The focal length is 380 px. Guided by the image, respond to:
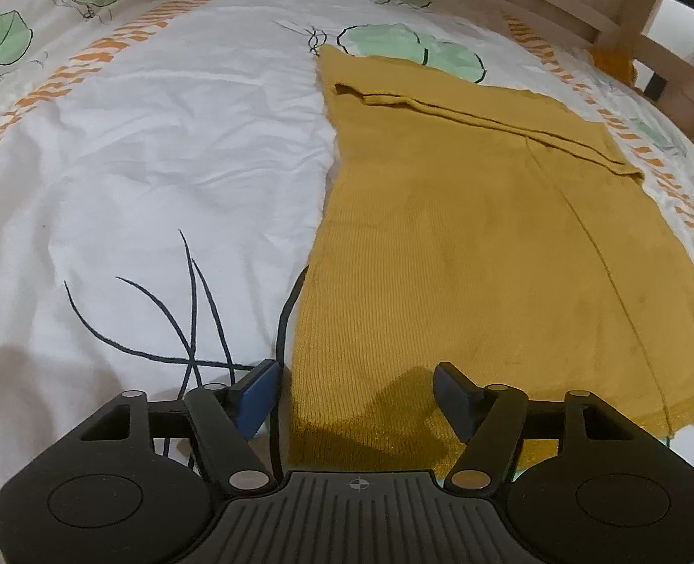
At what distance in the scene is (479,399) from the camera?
0.10 metres

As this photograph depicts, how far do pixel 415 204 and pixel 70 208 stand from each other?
0.22 m

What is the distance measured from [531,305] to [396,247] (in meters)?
0.09

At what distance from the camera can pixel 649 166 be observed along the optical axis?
0.45 metres

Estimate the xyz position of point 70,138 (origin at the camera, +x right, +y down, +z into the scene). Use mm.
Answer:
(-218, -112, 220)

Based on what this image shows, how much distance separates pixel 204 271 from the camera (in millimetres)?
169

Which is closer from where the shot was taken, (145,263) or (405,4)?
(145,263)

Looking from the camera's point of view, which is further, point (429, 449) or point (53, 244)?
point (53, 244)

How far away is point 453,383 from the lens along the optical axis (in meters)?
0.12

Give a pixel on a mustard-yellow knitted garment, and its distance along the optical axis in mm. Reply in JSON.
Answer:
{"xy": [464, 248], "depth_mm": 216}

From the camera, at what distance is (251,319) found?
159 millimetres

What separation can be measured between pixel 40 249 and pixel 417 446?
20.7cm

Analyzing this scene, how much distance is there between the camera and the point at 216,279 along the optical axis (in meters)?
0.17

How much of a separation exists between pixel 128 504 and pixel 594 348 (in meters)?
0.23

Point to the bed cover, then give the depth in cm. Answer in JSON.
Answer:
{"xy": [136, 147], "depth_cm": 22.3}

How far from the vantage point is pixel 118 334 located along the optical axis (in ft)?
0.46

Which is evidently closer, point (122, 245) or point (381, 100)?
point (122, 245)

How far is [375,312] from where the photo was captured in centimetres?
17.2

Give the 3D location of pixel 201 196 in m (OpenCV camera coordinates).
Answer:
(-0.084, -0.049, 0.201)
